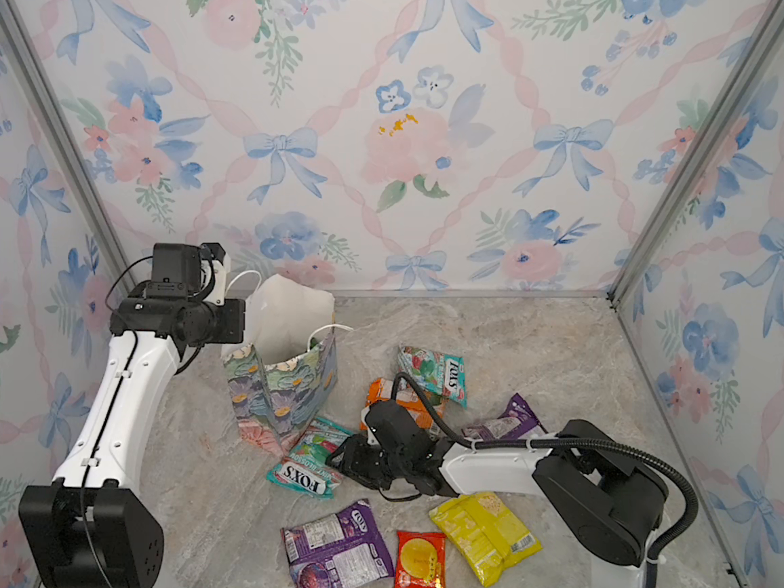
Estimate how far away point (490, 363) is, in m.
1.108
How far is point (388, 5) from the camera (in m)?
0.811
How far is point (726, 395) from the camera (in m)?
0.919
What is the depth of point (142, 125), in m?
0.944
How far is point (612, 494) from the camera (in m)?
0.520
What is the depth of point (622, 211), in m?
1.095
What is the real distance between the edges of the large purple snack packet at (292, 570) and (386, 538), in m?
0.164
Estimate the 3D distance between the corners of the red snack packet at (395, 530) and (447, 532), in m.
0.086
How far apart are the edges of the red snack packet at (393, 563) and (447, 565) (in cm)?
8.8
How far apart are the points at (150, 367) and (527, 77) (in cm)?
80.5
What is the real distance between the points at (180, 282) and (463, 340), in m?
0.707
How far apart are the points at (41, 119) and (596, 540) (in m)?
1.063
